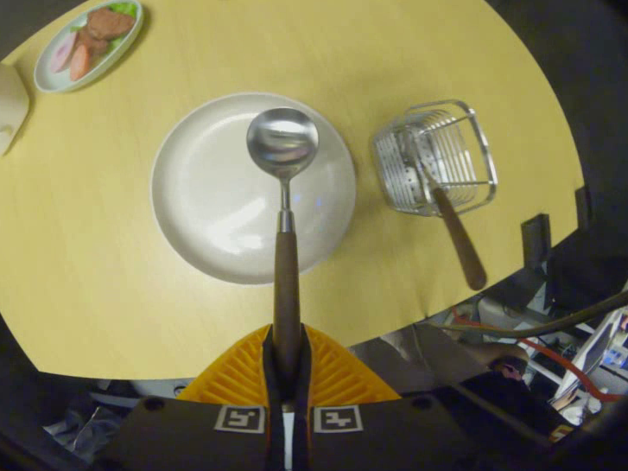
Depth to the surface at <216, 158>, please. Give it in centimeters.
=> 27.3 centimeters
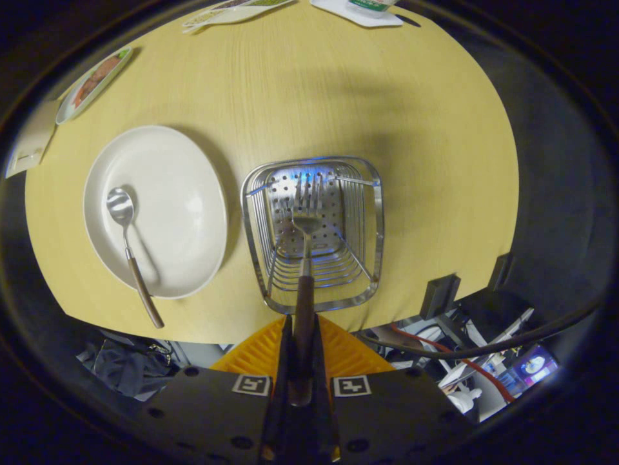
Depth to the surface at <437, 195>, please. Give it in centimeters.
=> 21.9 centimeters
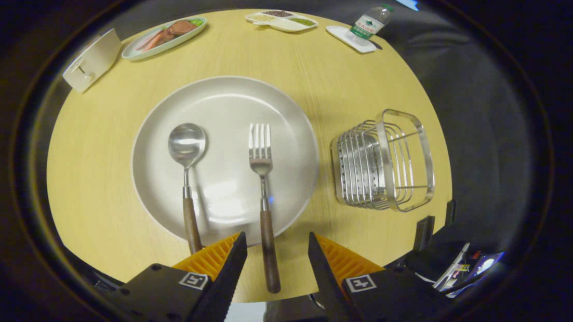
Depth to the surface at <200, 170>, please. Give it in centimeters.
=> 17.2 centimeters
